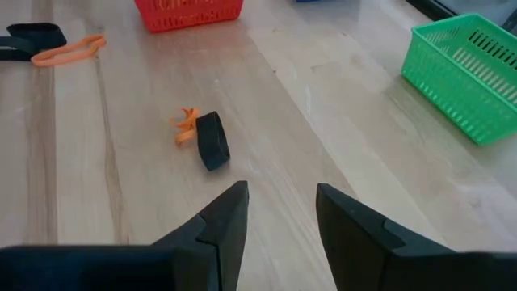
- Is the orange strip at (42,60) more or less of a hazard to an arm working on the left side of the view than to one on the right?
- more
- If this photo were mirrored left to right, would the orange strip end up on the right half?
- yes
